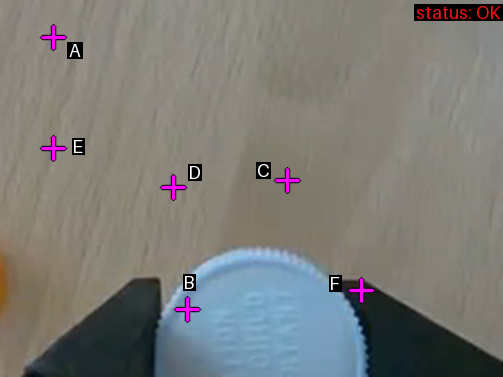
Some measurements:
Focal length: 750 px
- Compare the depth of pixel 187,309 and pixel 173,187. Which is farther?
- pixel 173,187
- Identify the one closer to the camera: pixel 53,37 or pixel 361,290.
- pixel 361,290
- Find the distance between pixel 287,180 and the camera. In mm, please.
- about 153 millimeters
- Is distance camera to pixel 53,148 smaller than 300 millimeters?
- yes
